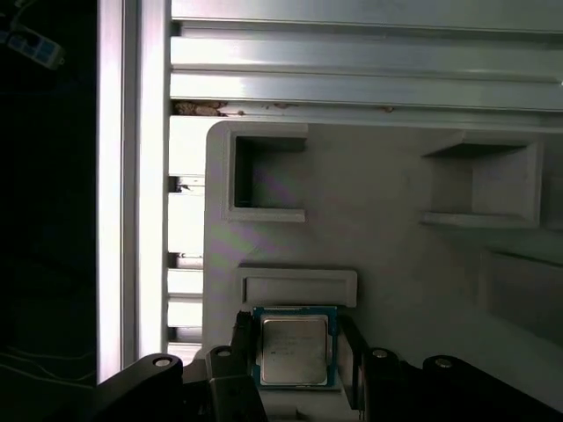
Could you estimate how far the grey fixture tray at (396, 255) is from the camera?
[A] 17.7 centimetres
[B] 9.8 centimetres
[A] 17.7 centimetres
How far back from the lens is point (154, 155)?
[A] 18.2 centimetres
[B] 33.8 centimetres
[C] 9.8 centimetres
[A] 18.2 centimetres
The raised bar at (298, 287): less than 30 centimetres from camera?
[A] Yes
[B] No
[A] Yes
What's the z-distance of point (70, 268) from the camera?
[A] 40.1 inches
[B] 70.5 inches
[A] 40.1 inches
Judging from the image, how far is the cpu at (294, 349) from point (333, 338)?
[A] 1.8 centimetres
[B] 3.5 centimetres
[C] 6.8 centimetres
[A] 1.8 centimetres
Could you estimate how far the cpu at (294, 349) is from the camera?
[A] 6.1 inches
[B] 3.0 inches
[A] 6.1 inches
